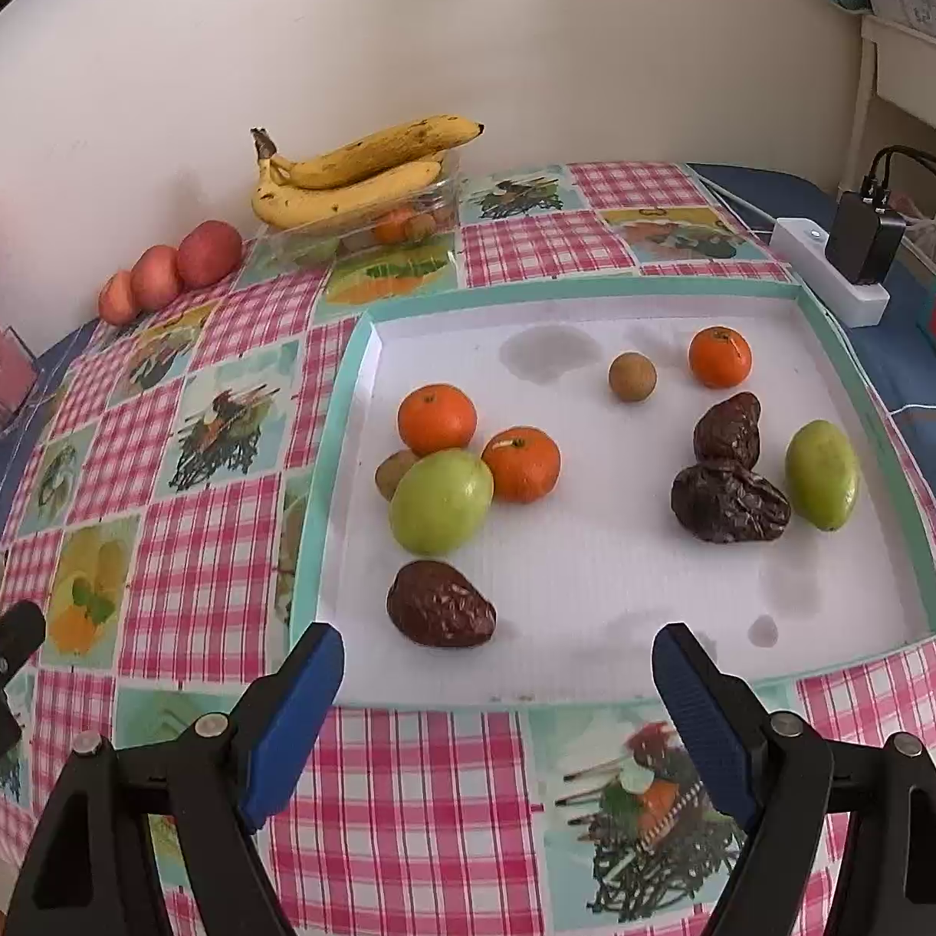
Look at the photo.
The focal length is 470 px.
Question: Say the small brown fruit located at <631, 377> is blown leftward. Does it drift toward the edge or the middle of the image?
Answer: the middle

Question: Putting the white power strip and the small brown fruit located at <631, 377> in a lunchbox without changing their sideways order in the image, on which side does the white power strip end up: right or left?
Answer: right

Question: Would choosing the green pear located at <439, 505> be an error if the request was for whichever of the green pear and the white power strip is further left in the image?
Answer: no

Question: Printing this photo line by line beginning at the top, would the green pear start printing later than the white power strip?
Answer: yes

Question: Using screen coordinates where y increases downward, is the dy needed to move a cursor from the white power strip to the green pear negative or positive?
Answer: positive

